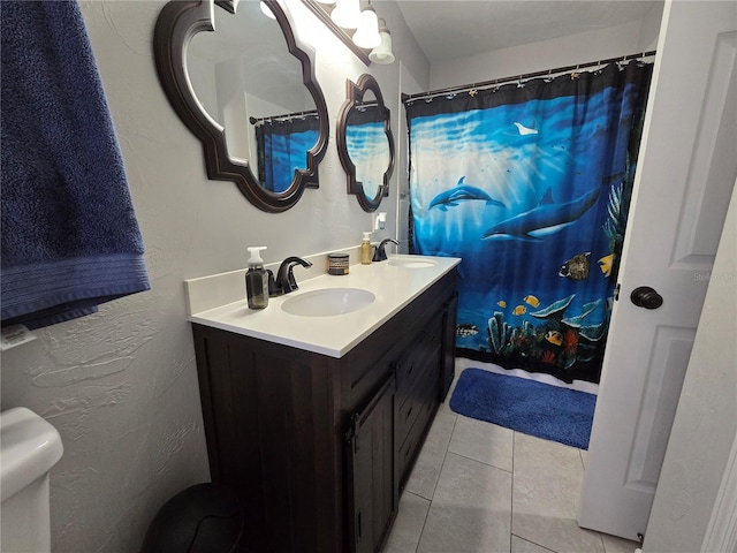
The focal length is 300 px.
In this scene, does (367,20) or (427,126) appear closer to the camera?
(367,20)

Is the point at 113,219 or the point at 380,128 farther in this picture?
the point at 380,128

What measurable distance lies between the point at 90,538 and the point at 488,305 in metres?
2.14

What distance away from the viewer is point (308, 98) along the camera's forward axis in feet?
4.05

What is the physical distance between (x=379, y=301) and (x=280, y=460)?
543 mm

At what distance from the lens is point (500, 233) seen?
6.64 ft

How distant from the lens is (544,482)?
135 centimetres

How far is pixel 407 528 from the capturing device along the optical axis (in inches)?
45.2

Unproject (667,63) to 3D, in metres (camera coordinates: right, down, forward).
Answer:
(0.81, -0.58, 0.80)

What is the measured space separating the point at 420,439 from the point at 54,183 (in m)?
1.60

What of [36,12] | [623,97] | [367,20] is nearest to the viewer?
[36,12]

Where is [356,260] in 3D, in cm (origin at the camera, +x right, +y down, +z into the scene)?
(-7, -9, 168)

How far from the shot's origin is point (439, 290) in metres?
1.52

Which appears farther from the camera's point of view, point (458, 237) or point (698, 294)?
point (458, 237)

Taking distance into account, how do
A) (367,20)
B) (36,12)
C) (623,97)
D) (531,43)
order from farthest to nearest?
(531,43) → (623,97) → (367,20) → (36,12)

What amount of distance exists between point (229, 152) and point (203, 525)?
3.29ft

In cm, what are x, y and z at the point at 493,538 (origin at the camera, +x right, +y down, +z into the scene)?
(47, 98, 111)

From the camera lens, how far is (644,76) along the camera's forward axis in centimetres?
160

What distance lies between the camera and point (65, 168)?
0.48m

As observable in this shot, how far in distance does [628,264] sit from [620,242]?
110 cm

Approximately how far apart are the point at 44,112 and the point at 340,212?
1.10m

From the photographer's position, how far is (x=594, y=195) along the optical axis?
177 cm

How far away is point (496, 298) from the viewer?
2.12 metres
